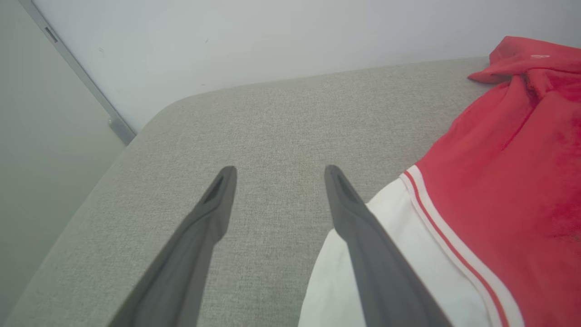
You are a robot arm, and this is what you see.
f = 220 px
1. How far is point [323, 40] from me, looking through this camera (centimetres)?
53.4 cm from the camera.
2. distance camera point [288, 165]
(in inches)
That's 9.6 in.
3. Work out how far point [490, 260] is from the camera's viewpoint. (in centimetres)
The camera is 14.4 cm from point [490, 260].
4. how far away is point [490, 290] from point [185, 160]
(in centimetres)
I'd say 31.9 cm.
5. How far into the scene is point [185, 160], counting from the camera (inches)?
Around 11.5 in.
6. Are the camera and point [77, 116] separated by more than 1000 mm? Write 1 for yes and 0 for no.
0
